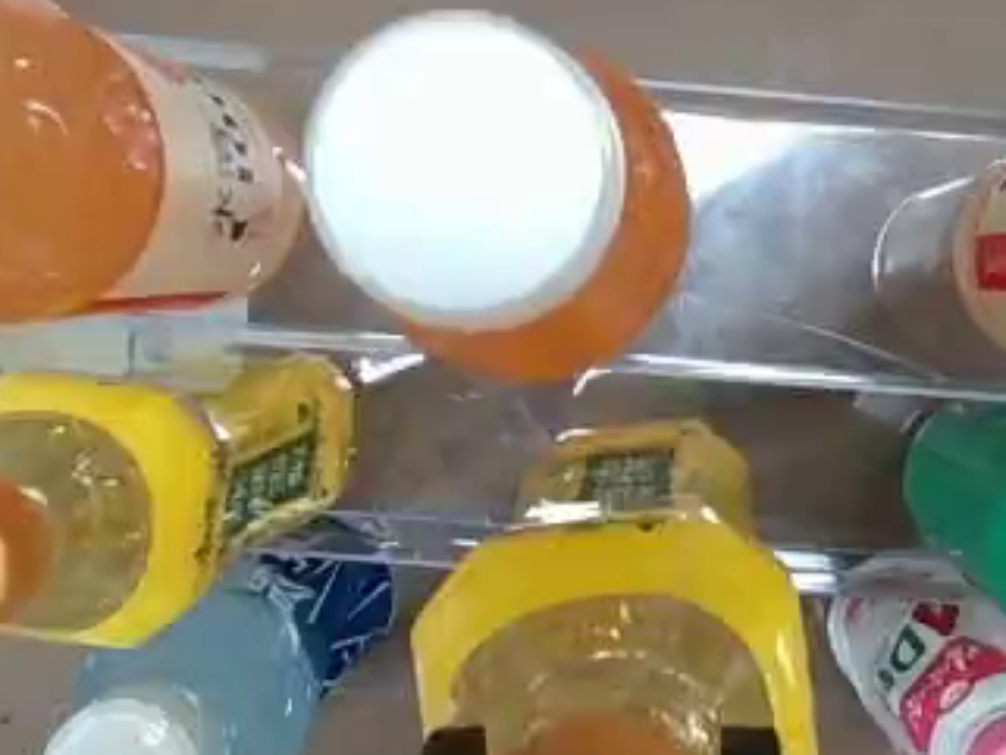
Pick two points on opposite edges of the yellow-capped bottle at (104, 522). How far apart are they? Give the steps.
Real size: about 5.9 cm
Opposite edges: (96, 381), (111, 644)
Apparent size = sqrt((111 - 96)^2 + (644 - 381)^2) = 263 px
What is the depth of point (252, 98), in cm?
32.3
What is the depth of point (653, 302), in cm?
22.0
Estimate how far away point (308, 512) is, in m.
0.399
